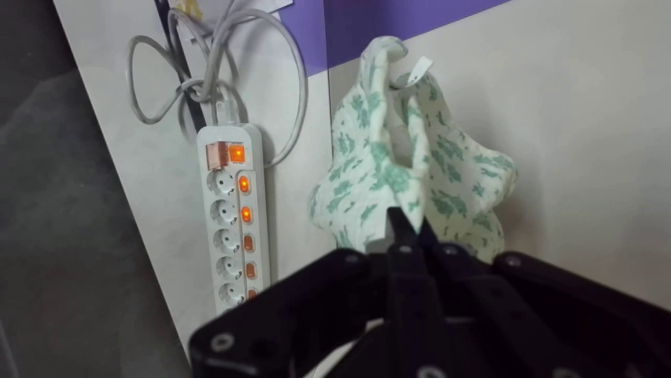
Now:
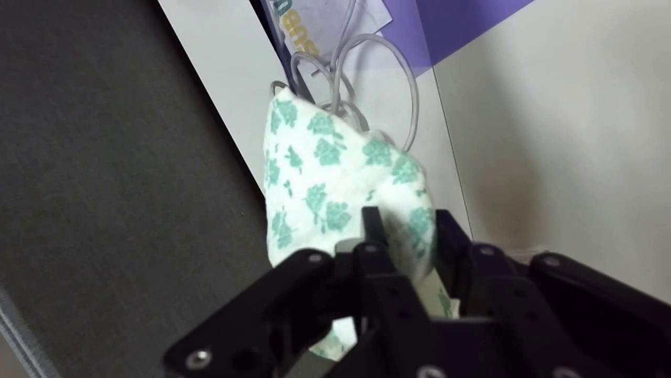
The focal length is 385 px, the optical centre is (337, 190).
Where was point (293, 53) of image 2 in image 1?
[170, 9]
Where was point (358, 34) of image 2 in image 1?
[251, 8]
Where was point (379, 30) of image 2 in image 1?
[276, 11]
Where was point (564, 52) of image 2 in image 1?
[460, 89]
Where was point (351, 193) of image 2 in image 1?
moved
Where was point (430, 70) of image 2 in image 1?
[324, 72]
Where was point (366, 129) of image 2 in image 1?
[244, 121]
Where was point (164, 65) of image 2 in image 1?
out of view
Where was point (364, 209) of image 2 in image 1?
moved
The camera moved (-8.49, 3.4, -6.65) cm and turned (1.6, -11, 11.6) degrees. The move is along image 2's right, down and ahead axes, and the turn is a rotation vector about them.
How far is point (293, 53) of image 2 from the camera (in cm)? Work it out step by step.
Same point in image 1: (170, 9)
Lens distortion: small
Without the rotation = (170, 9) rotated by (-1.6, 11, -11.6) degrees = (224, 61)
Shift in x = 224 - 293 = -69 px
Pixels from centre = 224 - 337 = -113 px
Depth = (focal length * move right - pixels from centre * move ahead) / shift = (385 * (-8.49) - (-113) * (-6.65)) / (-69) = (-3268.65 - 751.45) / (-69) = -4020.1 / (-69) = 58.3 cm
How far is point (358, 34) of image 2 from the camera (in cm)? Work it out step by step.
Same point in image 1: (251, 8)
Lens distortion: small
Without the rotation = (251, 8) rotated by (-1.6, 11, -11.6) degrees = (294, 39)
Shift in x = 294 - 358 = -64 px
Pixels from centre = 294 - 337 = -43 px
Depth = (focal length * move right - pixels from centre * move ahead) / shift = (385 * (-8.49) - (-43) * (-6.65)) / (-64) = (-3268.65 - 285.95) / (-64) = -3554.6 / (-64) = 55.5 cm
